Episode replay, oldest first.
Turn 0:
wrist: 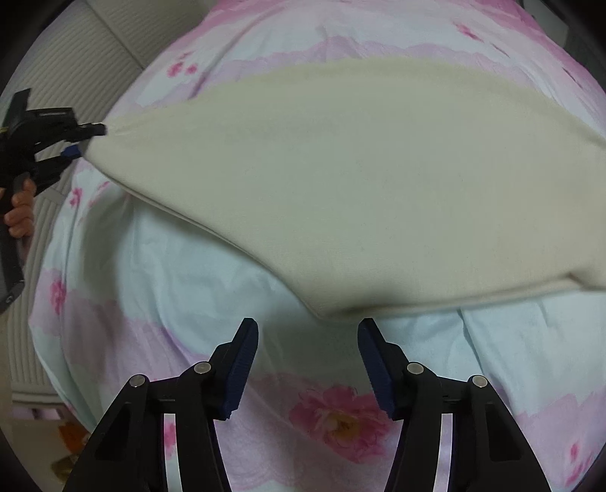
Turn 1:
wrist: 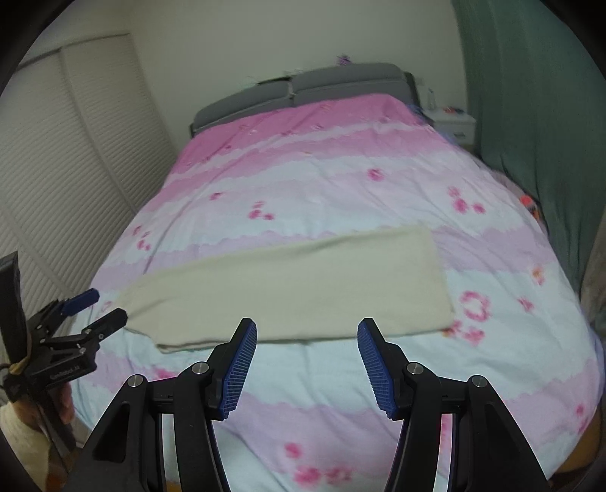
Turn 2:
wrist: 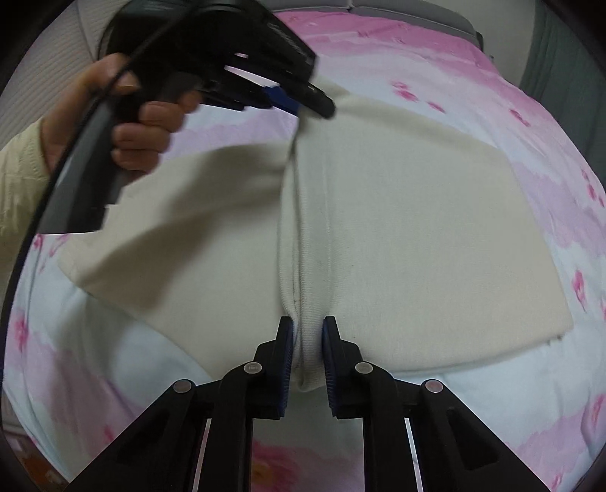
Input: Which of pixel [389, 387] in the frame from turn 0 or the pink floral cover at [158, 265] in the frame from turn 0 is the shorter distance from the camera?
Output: Pixel [389, 387] in the frame from turn 0
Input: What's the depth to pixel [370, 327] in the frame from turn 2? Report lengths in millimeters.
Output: 153 millimeters
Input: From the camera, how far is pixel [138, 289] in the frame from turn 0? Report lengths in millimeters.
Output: 219 millimeters
